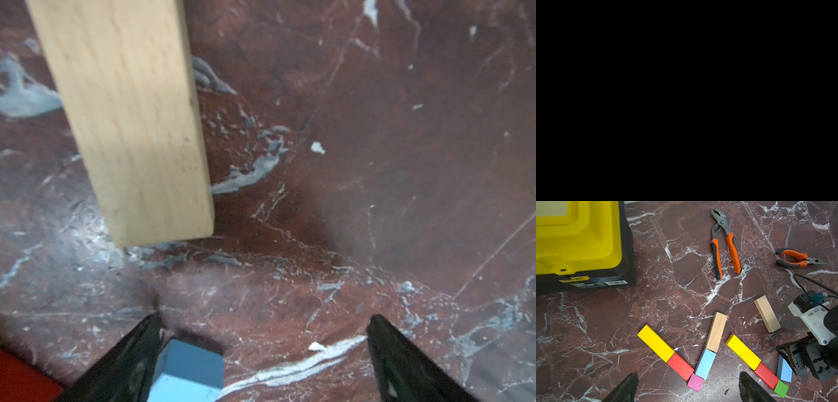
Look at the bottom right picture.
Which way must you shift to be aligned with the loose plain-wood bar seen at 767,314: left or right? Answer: Looks like right.
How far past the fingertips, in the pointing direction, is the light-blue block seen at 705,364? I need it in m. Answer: 0.140 m.
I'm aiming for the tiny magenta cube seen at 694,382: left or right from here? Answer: Right, judging by the image.
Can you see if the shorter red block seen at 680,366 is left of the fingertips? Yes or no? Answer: yes
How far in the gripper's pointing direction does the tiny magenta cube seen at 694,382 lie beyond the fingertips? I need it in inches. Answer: The tiny magenta cube seen at 694,382: 4.6 in.
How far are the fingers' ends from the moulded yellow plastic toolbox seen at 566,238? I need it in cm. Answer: 18.7 cm away.
